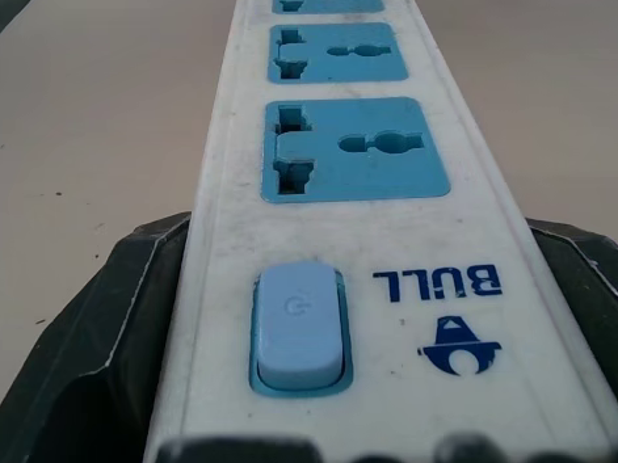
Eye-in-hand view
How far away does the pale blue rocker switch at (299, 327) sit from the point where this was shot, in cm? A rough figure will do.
Maybe 6cm.
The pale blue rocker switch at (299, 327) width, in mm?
Just about 11mm.
